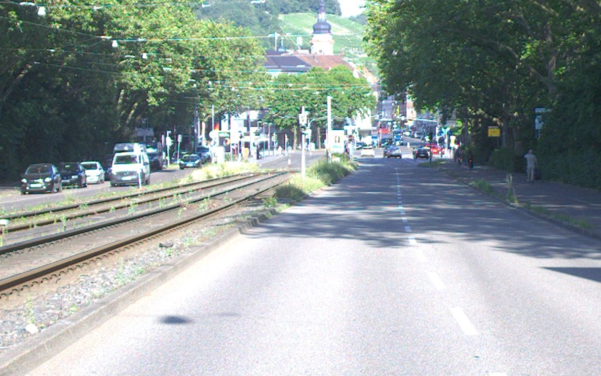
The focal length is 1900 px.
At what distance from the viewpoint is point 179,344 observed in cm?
1525

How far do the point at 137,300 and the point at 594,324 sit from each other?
4680 millimetres

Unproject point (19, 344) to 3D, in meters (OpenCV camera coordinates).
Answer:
(-2.09, 1.15, 14.22)

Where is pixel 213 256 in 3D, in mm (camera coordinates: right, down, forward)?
(-1253, 990, 27549)

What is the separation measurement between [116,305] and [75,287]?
101 inches

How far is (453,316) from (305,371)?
493 cm

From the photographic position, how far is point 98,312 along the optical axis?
16556 mm

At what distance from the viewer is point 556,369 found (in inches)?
536

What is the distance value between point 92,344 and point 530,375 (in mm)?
3779

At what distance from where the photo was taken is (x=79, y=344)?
15176mm

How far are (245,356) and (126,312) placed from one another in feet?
12.7

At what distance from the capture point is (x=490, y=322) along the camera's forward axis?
1737 centimetres

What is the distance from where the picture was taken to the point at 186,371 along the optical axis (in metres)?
13.5

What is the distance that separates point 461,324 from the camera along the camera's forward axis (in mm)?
17202

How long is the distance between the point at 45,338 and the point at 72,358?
249 millimetres

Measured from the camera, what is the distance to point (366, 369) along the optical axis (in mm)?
13574

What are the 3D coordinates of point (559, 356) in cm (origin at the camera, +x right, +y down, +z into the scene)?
(199, 128, 1453)

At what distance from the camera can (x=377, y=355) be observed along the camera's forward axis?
1451cm
